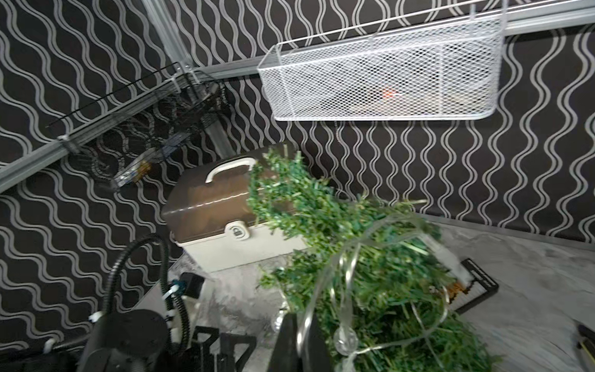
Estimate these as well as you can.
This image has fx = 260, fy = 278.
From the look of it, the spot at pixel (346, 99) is 18.4 in from the camera.
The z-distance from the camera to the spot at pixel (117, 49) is 25.4 in.
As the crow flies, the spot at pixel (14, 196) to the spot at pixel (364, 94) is 27.7 in.
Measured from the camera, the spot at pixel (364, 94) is 17.5 in away.
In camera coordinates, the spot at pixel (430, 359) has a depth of 8.0 in.
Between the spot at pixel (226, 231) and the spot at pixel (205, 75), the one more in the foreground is the spot at pixel (226, 231).
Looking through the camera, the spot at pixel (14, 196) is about 21.0 in away.
